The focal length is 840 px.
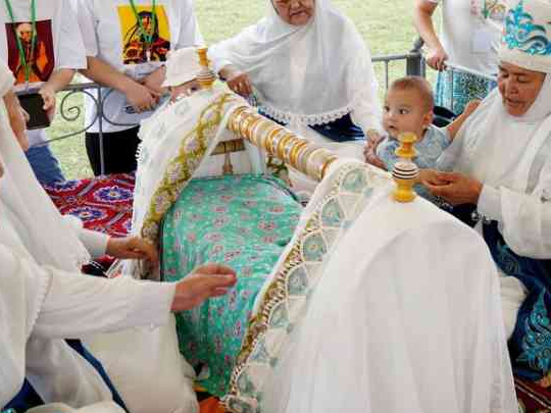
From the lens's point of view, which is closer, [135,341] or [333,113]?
[135,341]

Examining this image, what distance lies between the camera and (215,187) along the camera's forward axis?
3634mm

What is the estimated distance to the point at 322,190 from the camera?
249cm

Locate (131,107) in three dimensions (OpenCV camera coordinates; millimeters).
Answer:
(-878, -608, 5167)

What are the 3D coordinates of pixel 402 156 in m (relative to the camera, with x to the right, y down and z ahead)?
(0.36, -0.14, 2.33)

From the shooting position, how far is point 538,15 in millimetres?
3124

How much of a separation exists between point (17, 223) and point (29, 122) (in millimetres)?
2171

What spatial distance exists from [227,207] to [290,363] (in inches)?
41.1

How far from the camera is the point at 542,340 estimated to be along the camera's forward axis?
3352 millimetres

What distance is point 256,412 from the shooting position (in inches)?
103

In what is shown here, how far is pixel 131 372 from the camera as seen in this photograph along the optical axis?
114 inches

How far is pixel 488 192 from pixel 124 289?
1.56 meters

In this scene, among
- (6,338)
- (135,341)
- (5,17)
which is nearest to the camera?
(6,338)

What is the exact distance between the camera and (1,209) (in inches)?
104

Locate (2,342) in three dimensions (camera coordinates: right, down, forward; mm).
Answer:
(-653, 324, 2082)

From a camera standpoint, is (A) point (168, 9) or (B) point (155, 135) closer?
(B) point (155, 135)

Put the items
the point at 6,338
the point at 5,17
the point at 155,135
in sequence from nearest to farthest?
the point at 6,338 → the point at 155,135 → the point at 5,17

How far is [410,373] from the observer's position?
2.34 m

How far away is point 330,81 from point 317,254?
7.29 ft

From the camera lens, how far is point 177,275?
11.4ft

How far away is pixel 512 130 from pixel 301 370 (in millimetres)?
1561

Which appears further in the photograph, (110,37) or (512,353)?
(110,37)

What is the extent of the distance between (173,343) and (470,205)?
4.76ft
